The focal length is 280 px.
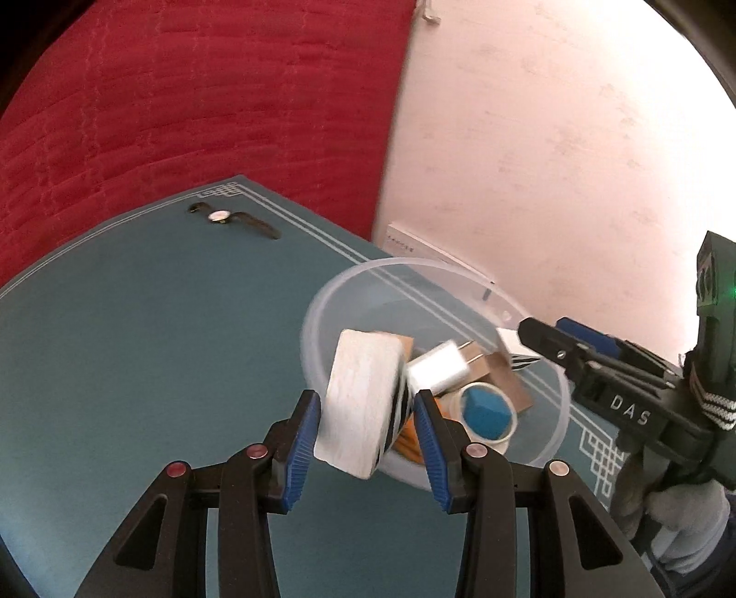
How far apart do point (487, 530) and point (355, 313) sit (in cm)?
21.2

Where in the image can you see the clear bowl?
(564,414)

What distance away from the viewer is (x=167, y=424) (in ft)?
0.482

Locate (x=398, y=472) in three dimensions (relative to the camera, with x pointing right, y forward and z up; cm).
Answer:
(1.5, 13.2, -7.8)

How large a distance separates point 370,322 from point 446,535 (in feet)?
0.599

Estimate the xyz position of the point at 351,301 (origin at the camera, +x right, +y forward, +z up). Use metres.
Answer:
(-0.015, 0.243, 0.018)

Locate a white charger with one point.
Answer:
[437,370]

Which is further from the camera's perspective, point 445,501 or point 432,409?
point 432,409

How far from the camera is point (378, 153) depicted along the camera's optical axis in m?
0.745

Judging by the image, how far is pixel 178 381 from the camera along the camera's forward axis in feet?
0.564

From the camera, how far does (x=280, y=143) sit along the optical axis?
500 mm

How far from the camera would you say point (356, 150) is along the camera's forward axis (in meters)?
0.675

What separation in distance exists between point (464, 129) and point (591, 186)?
1.200 feet

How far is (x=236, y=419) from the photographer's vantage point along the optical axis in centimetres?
16.5

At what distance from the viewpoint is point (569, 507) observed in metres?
0.046

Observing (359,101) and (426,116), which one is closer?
(359,101)

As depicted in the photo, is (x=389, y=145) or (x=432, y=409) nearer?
(x=432, y=409)

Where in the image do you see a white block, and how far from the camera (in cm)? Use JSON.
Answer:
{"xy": [361, 405], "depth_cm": 10.5}

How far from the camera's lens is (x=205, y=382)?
0.177 meters

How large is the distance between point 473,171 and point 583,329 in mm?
648
